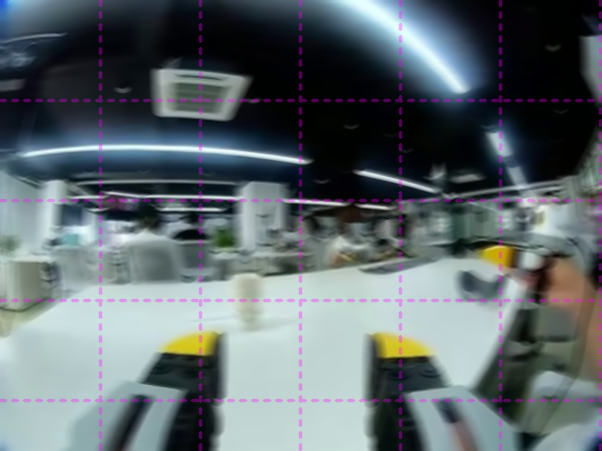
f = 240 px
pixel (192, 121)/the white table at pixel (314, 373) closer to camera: the white table at pixel (314, 373)
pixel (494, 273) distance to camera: 0.83 metres
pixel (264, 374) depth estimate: 0.31 metres
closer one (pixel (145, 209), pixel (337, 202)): pixel (145, 209)
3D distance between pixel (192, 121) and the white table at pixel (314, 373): 3.41 metres
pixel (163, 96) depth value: 1.84 metres
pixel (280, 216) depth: 5.33 metres
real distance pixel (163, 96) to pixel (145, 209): 1.37 metres
